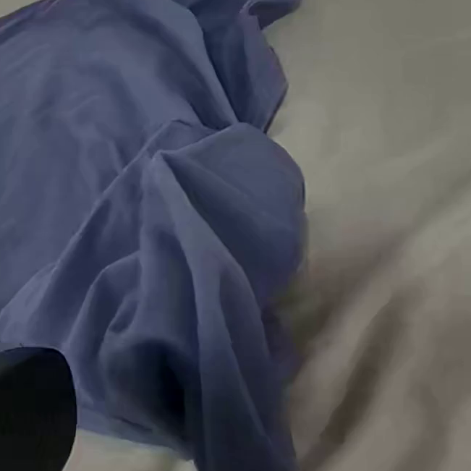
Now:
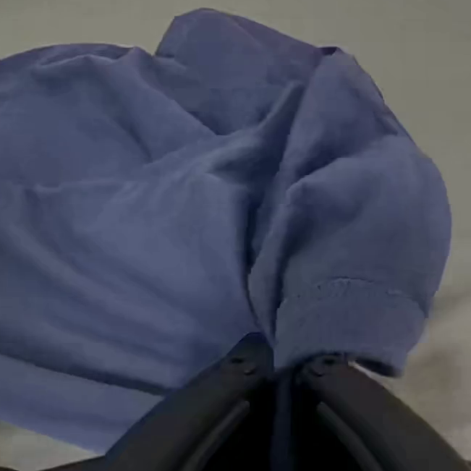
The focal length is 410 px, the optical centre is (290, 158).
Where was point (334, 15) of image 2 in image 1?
out of view
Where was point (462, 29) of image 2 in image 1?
out of view
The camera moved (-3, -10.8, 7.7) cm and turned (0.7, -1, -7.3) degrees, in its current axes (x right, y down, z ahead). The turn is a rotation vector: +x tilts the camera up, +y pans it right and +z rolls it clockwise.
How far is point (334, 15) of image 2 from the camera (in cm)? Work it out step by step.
Same point in image 1: out of view, so can't triangulate
Depth by eye ≈ 40.4 cm
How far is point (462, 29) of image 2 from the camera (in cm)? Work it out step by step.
Same point in image 1: out of view, so can't triangulate
Depth by eye ≈ 38.2 cm
